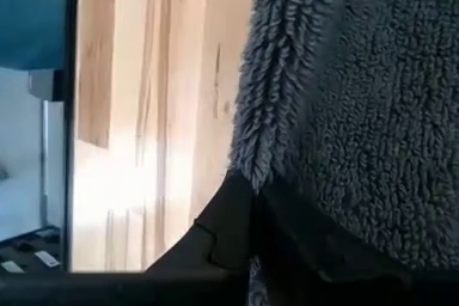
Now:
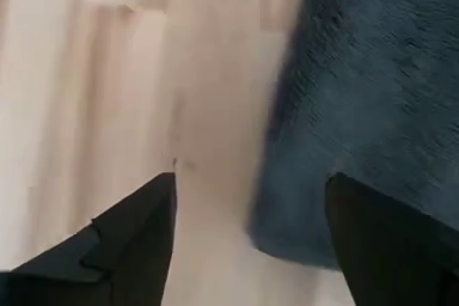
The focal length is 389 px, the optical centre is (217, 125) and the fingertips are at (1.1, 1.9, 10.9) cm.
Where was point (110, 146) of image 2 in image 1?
[176, 93]
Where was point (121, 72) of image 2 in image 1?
[180, 33]
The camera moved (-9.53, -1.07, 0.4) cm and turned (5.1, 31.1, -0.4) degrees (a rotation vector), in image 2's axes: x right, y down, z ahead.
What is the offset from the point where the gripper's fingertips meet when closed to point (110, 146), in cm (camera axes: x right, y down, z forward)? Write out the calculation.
Match in image 1: (176, 93)
Lens distortion: small
Without the rotation = (176, 93) rotated by (-5.1, -31.1, 0.4) degrees = (-77, 124)
Shift in x = -77 − 110 = -187 px
Pixels from centre = -77 − 217 = -294 px
Depth = (focal length × move right − pixels from centre × move ahead) ÷ shift = (389 × (-9.53) − (-294) × 0.4) ÷ (-187) = (-3707.17 − (-117.6)) ÷ (-187) = -3589.57 ÷ (-187) = 19.2 cm
Right of the camera = (x − centre x) × depth ÷ focal length = (110 − 217) × 19.2 ÷ 389 = -5.3 cm
Down from the camera = (y − centre y) × depth ÷ focal length = (146 − 125) × 19.2 ÷ 389 = 1.0 cm
Offset = (right, down, depth) − fingertips = (-5.3, 1.0, 19.2) − (1.1, 1.9, 10.9) = (-6.4, -0.9, 8.3) cm
Between the fingers? no
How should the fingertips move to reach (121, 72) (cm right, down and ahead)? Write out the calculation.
Match in image 1: (180, 33)
Lens distortion: small
Without the rotation = (180, 33) rotated by (-5.1, -31.1, 0.4) degrees = (-67, 51)
Shift in x = -67 − 121 = -188 px
Pixels from centre = -67 − 217 = -284 px
Depth = (focal length × move right − pixels from centre × move ahead) ÷ shift = (389 × (-9.53) − (-284) × 0.4) ÷ (-188) = (-3707.17 − (-113.6)) ÷ (-188) = -3593.57 ÷ (-188) = 19.1 cm
Right of the camera = (x − centre x) × depth ÷ focal length = (121 − 217) × 19.1 ÷ 389 = -4.7 cm
Down from the camera = (y − centre y) × depth ÷ focal length = (72 − 125) × 19.1 ÷ 389 = -2.6 cm
Offset = (right, down, depth) − fingertips = (-4.7, -2.6, 19.1) − (1.1, 1.9, 10.9) = (-5.8, -4.5, 8.2) cm
Between the fingers? no
